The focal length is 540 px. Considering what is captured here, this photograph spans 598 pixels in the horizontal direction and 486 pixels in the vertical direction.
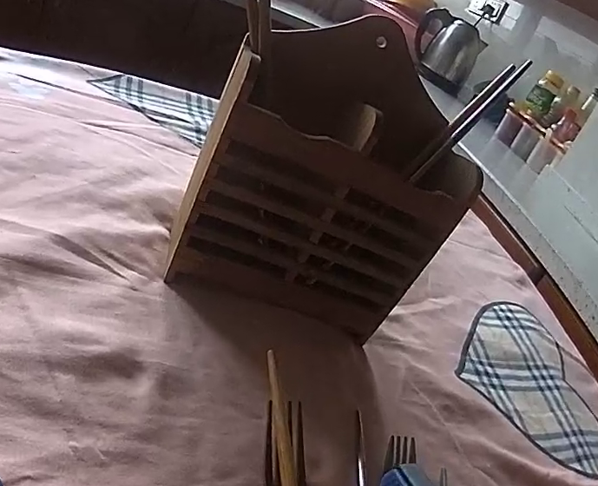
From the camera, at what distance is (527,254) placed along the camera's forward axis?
695 mm

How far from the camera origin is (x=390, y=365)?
1.139 ft

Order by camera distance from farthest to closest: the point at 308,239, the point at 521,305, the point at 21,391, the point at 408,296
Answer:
the point at 521,305, the point at 408,296, the point at 308,239, the point at 21,391

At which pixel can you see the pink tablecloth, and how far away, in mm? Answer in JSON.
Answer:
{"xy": [40, 320], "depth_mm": 229}

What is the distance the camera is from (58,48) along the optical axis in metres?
1.174

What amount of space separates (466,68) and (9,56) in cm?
133.3

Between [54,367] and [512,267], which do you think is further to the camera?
[512,267]

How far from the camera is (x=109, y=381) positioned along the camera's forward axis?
22.3cm

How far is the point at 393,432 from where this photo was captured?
11.55 inches

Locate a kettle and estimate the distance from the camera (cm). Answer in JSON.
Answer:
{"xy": [452, 42], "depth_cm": 146.2}

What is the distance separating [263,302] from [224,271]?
34mm

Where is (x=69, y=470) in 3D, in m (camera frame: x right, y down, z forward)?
(-0.086, 0.086, 0.177)

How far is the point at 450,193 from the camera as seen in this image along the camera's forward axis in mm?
309

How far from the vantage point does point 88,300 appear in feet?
0.840

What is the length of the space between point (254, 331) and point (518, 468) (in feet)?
0.680

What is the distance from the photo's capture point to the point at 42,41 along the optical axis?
1147mm

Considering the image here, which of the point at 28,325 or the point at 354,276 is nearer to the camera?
the point at 28,325

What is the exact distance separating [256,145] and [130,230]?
107 mm

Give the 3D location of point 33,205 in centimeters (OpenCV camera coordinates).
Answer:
(-15.8, -2.7, 29.7)

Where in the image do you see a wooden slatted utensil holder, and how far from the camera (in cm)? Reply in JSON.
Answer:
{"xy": [313, 212], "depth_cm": 29.3}
